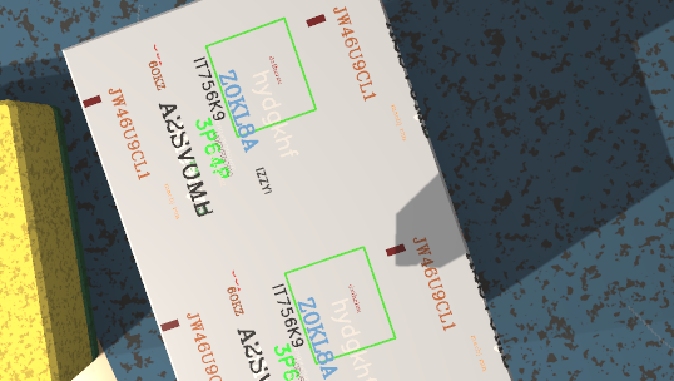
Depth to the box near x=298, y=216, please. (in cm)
14.5 cm

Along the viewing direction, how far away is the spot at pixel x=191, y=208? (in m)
0.146 m

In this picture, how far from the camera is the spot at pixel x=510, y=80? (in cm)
24.0 cm

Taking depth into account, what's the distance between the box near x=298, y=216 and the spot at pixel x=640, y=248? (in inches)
6.6 in

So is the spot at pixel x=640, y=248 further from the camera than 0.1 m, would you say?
Yes

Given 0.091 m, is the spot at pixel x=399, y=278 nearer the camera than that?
No

